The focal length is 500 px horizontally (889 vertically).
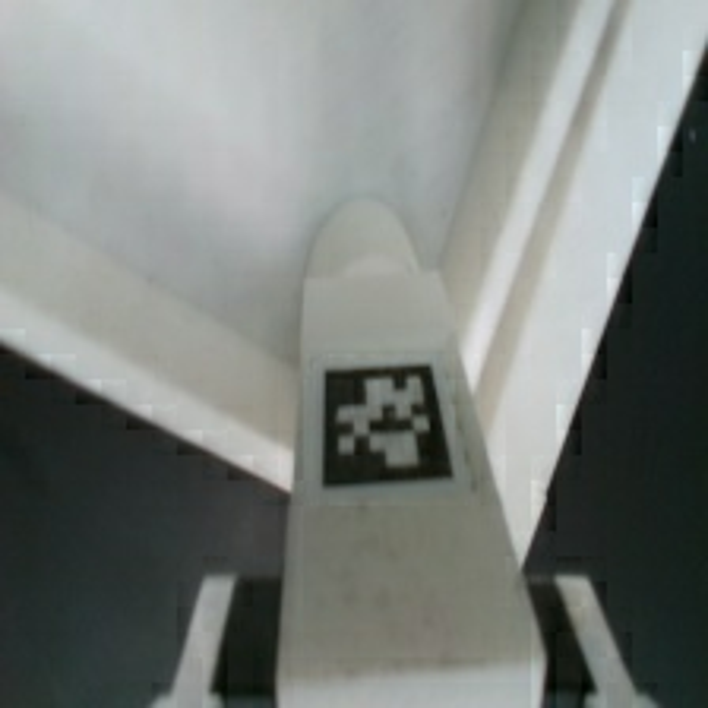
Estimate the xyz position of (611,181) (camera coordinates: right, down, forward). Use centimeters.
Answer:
(5.9, -2.2, 11.7)

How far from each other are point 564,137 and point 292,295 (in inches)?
2.91

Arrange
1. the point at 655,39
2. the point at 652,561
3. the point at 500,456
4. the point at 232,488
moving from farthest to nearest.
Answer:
the point at 652,561
the point at 232,488
the point at 500,456
the point at 655,39

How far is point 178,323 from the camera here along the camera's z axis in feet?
0.440

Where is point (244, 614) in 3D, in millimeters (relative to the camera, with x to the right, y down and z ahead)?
(-18, 23, 77)

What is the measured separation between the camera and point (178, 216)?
13.2 centimetres

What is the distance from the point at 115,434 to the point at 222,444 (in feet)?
0.152

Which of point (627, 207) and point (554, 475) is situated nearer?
point (627, 207)

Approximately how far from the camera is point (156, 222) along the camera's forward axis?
0.131 metres

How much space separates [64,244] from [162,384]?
3.4 cm

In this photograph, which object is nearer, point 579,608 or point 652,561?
point 579,608

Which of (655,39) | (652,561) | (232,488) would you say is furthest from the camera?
(652,561)

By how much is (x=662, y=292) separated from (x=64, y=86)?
173 mm

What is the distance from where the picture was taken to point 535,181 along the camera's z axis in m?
0.117

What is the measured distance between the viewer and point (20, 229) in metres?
0.124

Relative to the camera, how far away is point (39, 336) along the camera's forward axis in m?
0.116

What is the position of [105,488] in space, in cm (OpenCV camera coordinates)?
(-7.6, 2.4, 15.1)

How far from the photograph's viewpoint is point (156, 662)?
0.552 feet

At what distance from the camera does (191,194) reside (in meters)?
0.131

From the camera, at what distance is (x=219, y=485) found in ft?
0.511

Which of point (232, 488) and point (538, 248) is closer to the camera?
point (538, 248)

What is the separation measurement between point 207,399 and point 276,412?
0.018m
